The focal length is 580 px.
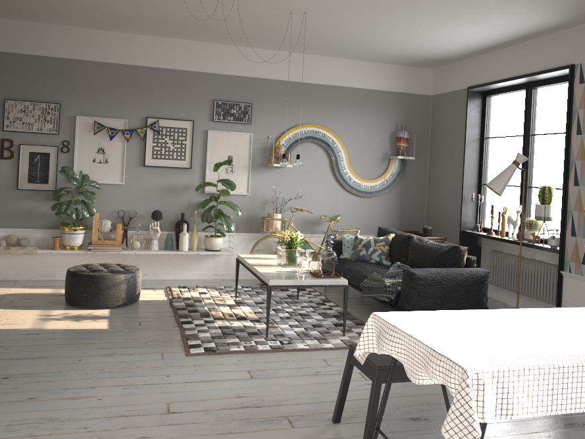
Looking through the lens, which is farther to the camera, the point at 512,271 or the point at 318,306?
the point at 512,271

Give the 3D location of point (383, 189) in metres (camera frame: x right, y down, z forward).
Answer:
(1.27, -0.41, 8.07)

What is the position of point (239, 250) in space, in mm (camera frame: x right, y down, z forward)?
(-689, 395, 7623)

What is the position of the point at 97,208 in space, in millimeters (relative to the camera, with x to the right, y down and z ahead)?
(-2354, -140, 7091)

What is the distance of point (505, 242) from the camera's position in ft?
21.6

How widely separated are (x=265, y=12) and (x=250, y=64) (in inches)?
70.6

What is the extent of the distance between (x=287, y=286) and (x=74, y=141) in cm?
355

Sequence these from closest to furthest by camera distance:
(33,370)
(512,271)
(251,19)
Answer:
(33,370), (251,19), (512,271)

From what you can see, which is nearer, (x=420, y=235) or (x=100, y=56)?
(x=100, y=56)

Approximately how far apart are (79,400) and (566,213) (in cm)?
459

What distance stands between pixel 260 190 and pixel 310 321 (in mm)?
2475

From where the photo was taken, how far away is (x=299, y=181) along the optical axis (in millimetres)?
7760

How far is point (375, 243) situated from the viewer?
269 inches

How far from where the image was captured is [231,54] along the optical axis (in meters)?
7.35

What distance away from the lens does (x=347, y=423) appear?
345cm

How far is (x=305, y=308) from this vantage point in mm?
6133

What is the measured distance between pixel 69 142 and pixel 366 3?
390 centimetres

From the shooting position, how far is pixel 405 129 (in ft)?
26.6

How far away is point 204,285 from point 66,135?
242 centimetres

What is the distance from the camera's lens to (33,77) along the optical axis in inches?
266

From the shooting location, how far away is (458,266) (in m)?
5.73

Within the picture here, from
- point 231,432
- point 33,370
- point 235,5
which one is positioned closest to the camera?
point 231,432
